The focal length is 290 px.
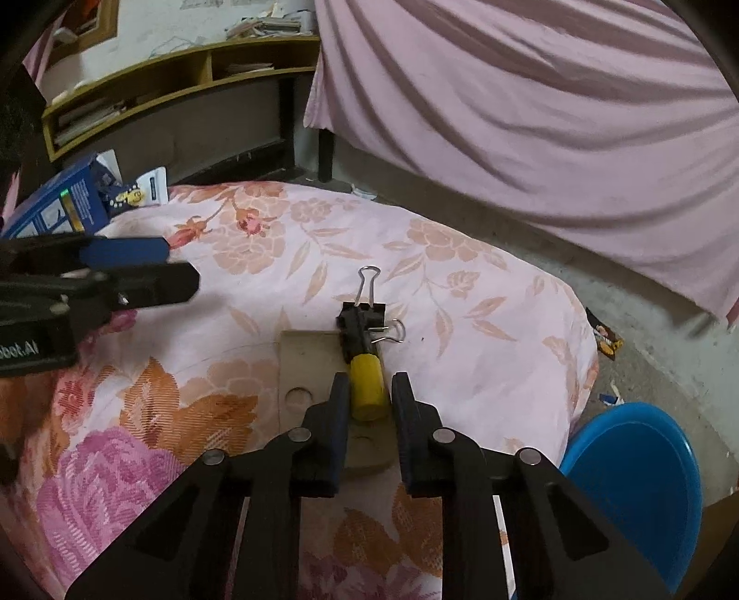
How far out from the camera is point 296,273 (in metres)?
0.181

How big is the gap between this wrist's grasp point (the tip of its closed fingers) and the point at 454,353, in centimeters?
4.8

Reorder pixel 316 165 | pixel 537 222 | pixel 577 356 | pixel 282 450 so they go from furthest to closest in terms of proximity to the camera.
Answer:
pixel 316 165 > pixel 537 222 > pixel 577 356 > pixel 282 450

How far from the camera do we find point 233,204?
0.219m

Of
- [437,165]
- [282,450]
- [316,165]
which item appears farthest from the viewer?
[316,165]

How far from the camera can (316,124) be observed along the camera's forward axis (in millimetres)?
969

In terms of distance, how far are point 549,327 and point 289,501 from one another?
164 millimetres

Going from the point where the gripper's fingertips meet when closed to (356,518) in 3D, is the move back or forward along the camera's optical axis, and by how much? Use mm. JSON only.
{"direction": "back", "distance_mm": 45}

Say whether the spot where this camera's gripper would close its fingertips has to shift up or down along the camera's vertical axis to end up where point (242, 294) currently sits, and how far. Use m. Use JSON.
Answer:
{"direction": "up", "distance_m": 0.045}

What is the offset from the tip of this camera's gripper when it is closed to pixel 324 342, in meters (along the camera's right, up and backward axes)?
(-0.023, 0.018, -0.017)

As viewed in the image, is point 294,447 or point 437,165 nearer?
point 294,447

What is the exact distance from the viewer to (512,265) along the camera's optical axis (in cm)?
17.8

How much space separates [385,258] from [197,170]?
1.249 meters

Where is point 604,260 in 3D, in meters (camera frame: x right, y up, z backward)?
(0.809, 0.162, -0.705)

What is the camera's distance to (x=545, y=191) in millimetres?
659

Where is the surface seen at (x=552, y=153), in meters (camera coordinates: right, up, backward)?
(0.529, 0.439, -0.591)

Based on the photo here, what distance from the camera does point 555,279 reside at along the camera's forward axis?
0.186 metres

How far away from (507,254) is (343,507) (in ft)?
0.618

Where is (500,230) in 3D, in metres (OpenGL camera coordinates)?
(0.491, 0.283, -0.932)

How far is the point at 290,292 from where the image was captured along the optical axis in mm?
172

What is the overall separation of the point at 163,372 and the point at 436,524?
0.140 m

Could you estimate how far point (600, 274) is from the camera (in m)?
0.740

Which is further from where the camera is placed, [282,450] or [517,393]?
[517,393]

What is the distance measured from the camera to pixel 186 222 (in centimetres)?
20.2

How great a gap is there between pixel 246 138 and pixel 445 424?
4.700 ft

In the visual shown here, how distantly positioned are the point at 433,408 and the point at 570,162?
2.808ft

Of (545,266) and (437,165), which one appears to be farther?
(545,266)
